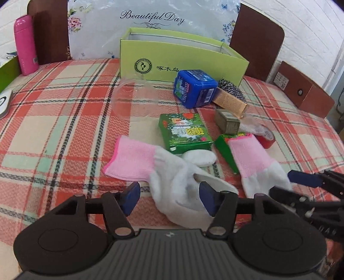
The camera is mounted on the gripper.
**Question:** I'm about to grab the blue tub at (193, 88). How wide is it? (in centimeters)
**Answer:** 7.9 cm.

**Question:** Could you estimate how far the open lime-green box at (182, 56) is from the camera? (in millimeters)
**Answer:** 283 mm.

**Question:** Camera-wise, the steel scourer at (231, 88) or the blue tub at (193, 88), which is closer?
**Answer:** The blue tub.

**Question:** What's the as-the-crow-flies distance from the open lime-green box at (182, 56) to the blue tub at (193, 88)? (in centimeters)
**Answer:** 9.2 cm.

